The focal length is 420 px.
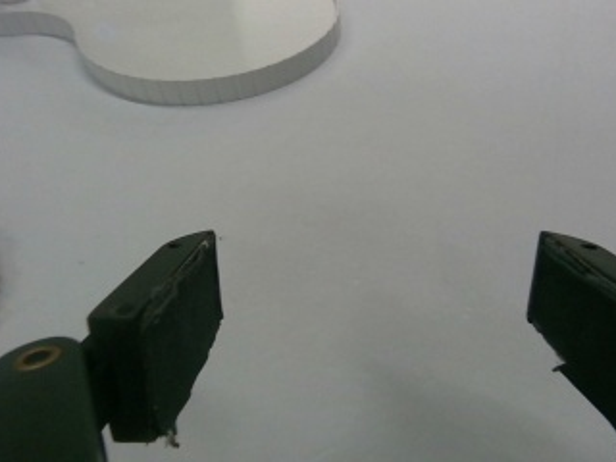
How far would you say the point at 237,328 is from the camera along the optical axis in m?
0.16

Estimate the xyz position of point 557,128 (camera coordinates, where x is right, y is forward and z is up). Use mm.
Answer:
(131, 209, 54)

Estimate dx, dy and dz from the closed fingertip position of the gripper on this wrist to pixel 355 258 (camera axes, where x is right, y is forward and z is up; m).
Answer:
(0.002, 0.058, -0.005)

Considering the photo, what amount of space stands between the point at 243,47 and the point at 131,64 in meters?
0.06

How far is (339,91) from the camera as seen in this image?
23.9 centimetres

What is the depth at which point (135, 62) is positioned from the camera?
247 mm

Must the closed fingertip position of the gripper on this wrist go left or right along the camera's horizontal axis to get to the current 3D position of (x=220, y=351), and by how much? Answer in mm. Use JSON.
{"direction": "left", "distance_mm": 48}

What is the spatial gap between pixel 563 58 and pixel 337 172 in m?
0.17

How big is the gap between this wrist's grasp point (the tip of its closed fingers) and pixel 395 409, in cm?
5.8

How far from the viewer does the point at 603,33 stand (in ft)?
0.86

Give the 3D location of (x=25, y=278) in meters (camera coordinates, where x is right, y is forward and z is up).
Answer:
(-0.113, 0.176, -0.019)

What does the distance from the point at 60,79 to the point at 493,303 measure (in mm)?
271

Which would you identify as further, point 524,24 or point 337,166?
point 524,24

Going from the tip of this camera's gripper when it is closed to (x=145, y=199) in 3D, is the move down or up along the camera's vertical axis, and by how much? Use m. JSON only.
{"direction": "up", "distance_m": 0.021}

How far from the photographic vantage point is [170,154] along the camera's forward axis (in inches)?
8.44

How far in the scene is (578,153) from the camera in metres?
0.20

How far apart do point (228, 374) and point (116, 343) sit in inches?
3.69

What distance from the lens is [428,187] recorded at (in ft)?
0.62

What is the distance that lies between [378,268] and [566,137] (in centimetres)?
12.8

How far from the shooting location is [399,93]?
9.21 inches

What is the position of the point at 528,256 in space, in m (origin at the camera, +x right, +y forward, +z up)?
(0.090, 0.164, -0.011)

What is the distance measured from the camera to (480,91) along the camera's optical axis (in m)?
0.23

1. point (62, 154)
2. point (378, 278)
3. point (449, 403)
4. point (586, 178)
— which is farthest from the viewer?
point (62, 154)

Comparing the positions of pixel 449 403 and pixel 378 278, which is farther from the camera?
pixel 378 278

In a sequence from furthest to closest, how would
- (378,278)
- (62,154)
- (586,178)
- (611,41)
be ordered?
(611,41) > (62,154) > (586,178) > (378,278)

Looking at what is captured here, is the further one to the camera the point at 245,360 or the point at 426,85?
the point at 426,85
